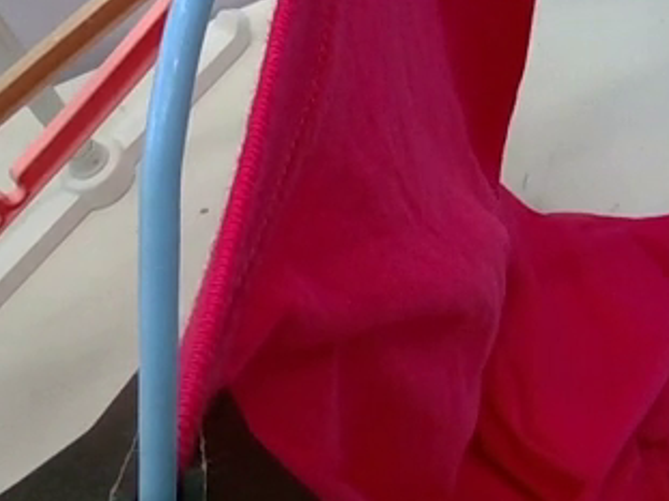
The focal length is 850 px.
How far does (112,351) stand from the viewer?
1.957ft

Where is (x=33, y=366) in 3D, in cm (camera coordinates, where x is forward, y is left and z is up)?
(60.8, 22.6, -8.7)

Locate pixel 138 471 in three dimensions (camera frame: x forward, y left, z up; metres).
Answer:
(0.091, 0.022, -0.025)

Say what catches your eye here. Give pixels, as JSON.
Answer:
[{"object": "blue hanger wire", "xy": [171, 84]}, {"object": "t-shirt", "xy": [431, 256]}]

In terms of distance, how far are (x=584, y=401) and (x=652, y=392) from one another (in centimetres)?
3.2

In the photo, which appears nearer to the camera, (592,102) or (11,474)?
(11,474)

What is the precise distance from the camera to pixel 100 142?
0.68m

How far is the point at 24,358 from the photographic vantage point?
0.61 metres

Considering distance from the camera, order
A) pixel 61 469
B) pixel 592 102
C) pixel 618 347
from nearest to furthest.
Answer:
1. pixel 61 469
2. pixel 618 347
3. pixel 592 102

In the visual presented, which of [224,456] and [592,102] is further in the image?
[592,102]

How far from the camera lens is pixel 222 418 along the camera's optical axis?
0.367 feet

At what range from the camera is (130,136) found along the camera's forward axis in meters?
0.69

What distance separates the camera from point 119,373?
58.4cm

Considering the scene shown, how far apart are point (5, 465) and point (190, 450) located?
0.53 meters

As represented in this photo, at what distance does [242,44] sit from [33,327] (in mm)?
303

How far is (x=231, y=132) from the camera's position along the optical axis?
687 mm

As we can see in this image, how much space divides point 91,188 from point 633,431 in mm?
450

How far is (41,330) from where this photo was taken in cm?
62.4
